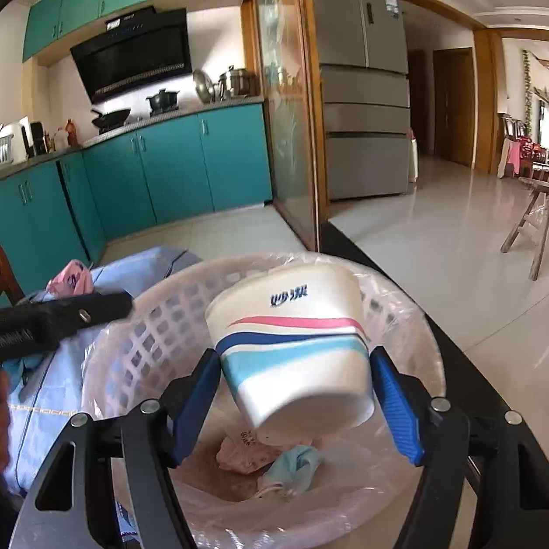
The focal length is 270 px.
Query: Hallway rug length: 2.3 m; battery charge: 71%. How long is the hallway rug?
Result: The hallway rug is 2.3 m long.
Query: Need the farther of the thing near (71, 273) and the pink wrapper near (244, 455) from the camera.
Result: thing near (71, 273)
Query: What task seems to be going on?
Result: The gripper seems to be dropping a paper cup into a lined bin.
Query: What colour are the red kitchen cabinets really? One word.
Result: Teal
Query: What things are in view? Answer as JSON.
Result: ["gripper", "paper cup", "bin", "bin liner", "crumpled wrappers", "blue cloth", "cabinets", "range hood", "pots", "fridge", "glass door", "wooden stool"]
